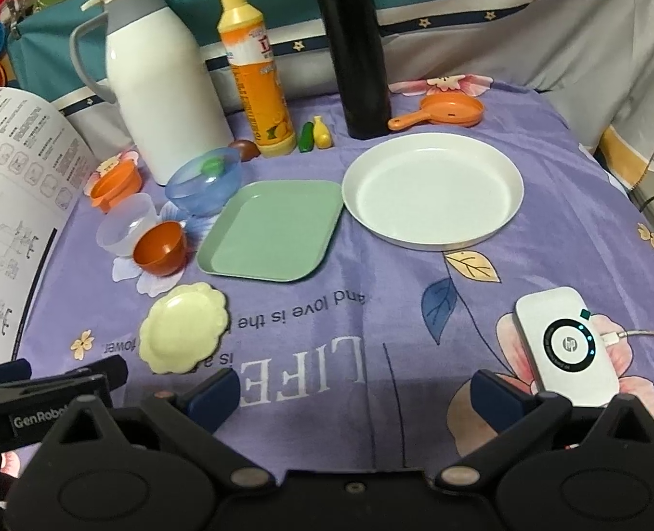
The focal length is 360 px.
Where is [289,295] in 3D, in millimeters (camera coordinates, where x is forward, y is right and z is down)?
(320, -34, 27)

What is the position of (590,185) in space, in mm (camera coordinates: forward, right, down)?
(327, 303, -100)

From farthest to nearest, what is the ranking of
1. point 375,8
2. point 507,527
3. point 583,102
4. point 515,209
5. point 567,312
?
point 583,102 → point 375,8 → point 515,209 → point 567,312 → point 507,527

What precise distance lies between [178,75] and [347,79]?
8.84 inches

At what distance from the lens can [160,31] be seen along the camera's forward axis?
1.173 ft

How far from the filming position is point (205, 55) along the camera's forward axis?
0.496 meters

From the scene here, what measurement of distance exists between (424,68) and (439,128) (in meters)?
0.136

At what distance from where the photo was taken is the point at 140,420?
0.073m

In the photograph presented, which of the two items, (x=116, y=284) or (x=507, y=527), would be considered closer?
(x=507, y=527)

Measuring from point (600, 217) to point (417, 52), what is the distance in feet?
1.145

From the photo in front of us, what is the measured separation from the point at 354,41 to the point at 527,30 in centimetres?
28.6

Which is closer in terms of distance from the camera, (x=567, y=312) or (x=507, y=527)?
(x=507, y=527)

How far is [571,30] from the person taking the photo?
0.377 meters

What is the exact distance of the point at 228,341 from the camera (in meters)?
0.302

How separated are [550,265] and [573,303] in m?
0.053

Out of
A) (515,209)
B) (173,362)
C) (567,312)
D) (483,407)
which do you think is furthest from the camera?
(515,209)

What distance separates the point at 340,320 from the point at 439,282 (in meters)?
0.090

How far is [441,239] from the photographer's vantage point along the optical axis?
0.322 meters

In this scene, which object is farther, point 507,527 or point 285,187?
point 285,187

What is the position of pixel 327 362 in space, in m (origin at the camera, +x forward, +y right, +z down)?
(0.266, 0.000, 0.074)

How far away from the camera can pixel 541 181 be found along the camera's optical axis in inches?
13.61

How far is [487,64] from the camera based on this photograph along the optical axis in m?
0.475

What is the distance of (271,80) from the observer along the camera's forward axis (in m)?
0.407
